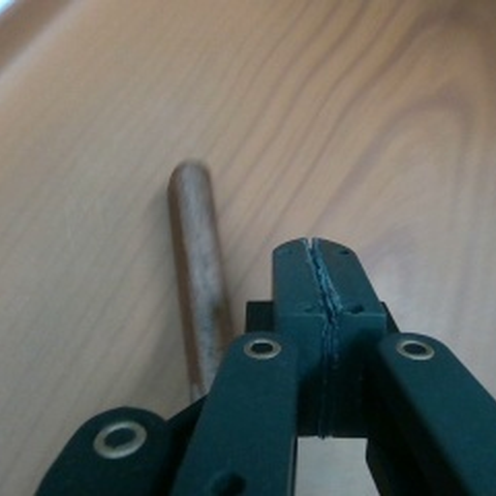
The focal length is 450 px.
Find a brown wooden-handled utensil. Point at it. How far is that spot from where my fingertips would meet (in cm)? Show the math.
Where the fingertips would meet: at (311, 273), depth ≈ 11.2 cm
Brown wooden-handled utensil: at (199, 280), depth ≈ 12.0 cm
Ahead = object depth − fingertip depth = 12.0 − 11.2 = 0.8 cm
Right of the fingertips ≈ -2.9 cm
Down from the fingertips ≈ 0.2 cm
Total distance = √(ahead² + right² + down²) = √(0.8² + (-2.9)² + 0.2²) = 3.0 cm
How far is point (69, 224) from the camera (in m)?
0.125
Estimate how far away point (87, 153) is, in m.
0.135
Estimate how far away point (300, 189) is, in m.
0.144
